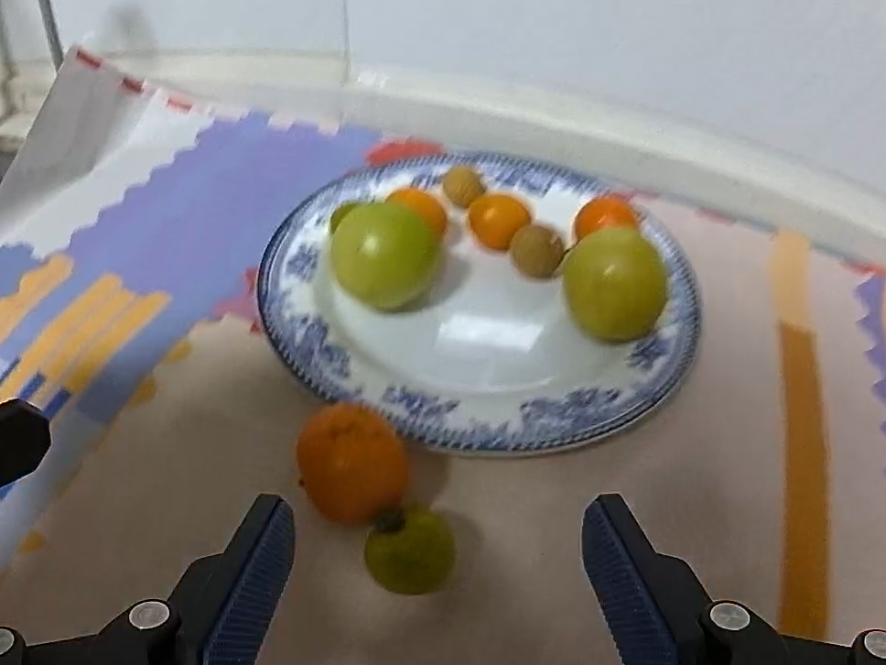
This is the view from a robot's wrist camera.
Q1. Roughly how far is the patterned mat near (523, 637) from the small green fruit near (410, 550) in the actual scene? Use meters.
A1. approx 0.05 meters

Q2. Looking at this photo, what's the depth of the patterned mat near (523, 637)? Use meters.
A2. Maybe 0.17 meters.

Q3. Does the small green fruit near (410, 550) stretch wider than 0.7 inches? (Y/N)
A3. Y

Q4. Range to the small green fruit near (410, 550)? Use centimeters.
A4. About 17 centimeters from the camera.

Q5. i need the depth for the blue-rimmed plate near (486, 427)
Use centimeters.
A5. Its depth is about 21 centimeters.

